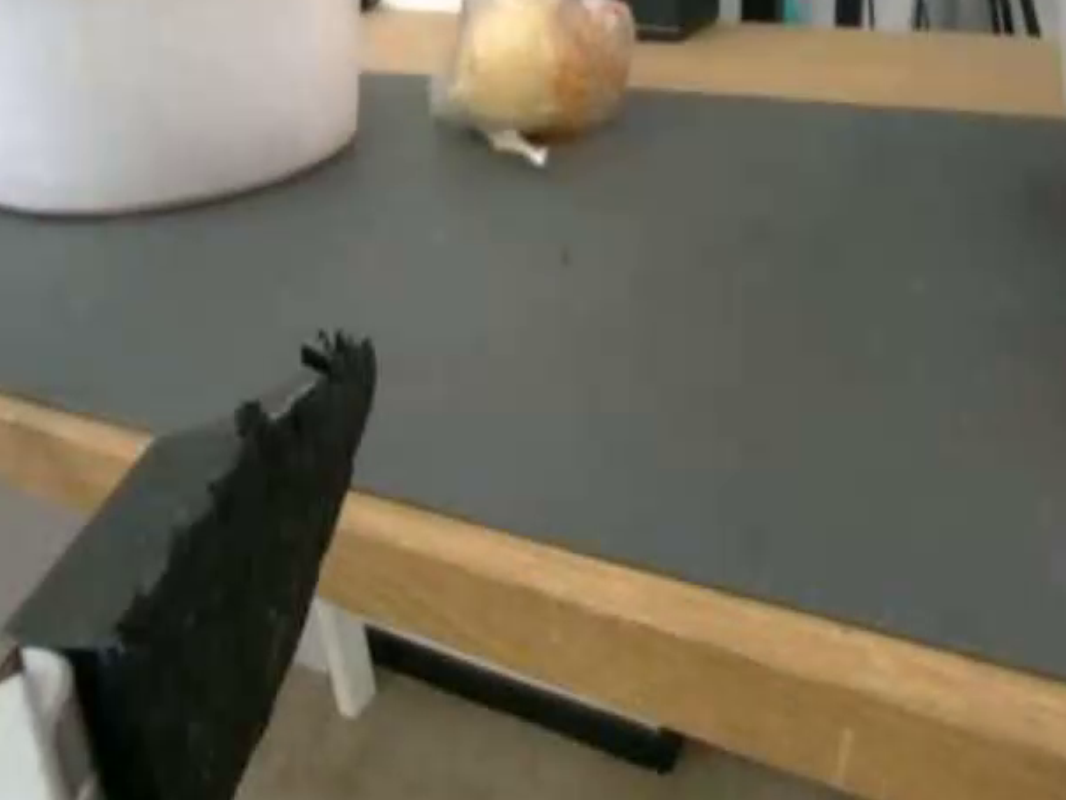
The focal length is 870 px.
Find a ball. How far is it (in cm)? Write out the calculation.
Position in the image: (538, 60)
Endpoints: (456, 37), (623, 99)
Size in the image = sqrt((623 - 456)^2 + (99 - 37)^2) = 178 px
Physical size ≈ 9.7 cm
Distance = focal length * physical size / size in the image = 870 * 9.7 / 178 = 47.4 cm
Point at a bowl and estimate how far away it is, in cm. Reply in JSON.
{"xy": [131, 60], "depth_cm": 37.6}
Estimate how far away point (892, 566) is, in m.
0.214
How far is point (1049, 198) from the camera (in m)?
0.404
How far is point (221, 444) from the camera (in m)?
0.093
